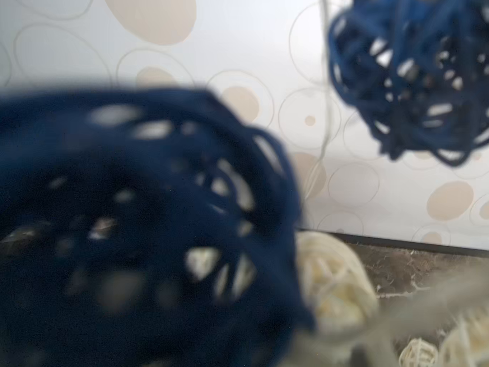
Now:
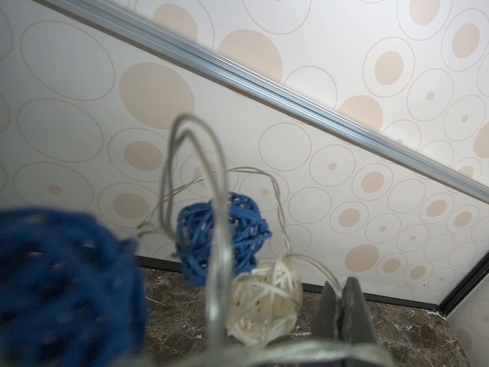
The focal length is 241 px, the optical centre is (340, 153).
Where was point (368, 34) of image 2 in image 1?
out of view
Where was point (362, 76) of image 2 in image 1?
out of view
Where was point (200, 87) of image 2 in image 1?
out of view
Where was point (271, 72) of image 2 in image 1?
out of view
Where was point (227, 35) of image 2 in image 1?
out of view
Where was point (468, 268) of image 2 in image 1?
out of view
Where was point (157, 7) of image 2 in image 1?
out of view
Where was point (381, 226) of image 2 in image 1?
[474, 153]
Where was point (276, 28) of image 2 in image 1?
out of view
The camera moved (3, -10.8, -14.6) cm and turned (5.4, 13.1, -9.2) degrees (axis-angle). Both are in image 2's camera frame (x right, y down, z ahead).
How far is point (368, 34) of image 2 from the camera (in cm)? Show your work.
In image 1: out of view, so can't triangulate
Estimated depth ≈ 42.3 cm
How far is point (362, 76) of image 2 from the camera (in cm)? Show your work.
In image 1: out of view, so can't triangulate
Estimated depth ≈ 45.5 cm
